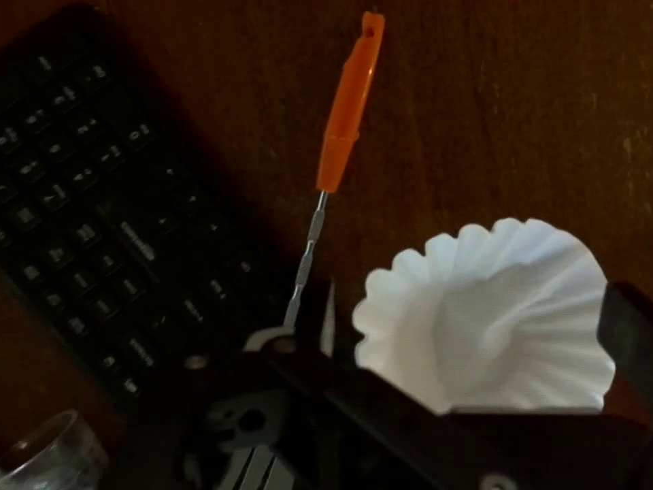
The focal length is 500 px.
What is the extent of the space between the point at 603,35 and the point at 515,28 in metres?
0.05

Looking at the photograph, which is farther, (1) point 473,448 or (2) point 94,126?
(2) point 94,126

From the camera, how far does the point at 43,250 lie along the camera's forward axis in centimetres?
29.3

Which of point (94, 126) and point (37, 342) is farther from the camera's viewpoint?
point (37, 342)

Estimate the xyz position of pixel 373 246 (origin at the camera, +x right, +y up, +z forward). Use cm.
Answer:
(3.0, -0.1, 30.7)

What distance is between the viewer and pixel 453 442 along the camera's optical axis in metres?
0.08

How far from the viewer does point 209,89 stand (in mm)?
299

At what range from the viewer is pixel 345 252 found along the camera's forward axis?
1.013ft

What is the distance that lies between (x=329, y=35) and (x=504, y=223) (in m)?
0.15

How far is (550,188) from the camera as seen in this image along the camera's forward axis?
29.4 centimetres

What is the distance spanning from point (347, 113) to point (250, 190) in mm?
76

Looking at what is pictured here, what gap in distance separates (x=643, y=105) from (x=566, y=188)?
65 mm

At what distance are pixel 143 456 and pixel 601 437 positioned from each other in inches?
3.13

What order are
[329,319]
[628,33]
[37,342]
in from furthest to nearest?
[37,342], [628,33], [329,319]

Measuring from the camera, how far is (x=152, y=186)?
0.29 m

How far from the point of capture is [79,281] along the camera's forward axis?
0.969 ft

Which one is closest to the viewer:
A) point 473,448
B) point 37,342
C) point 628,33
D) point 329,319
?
point 473,448

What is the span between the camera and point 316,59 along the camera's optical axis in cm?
29.3

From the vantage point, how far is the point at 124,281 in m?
0.30

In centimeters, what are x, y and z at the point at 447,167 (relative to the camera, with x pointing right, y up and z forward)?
(7.4, 4.7, 29.8)

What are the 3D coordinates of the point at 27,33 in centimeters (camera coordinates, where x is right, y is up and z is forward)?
(-16.9, 12.0, 30.1)

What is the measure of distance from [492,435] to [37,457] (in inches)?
12.38

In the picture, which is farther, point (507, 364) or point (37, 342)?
point (37, 342)
